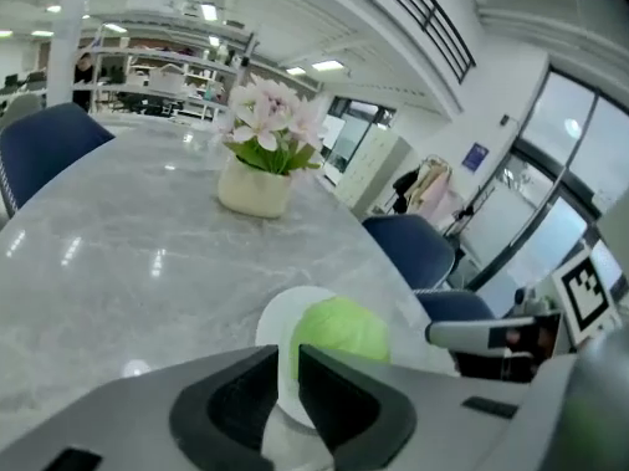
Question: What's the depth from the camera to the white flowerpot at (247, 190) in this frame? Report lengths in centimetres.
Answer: 26.2 centimetres

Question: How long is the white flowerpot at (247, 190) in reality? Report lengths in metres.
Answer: 0.115 metres

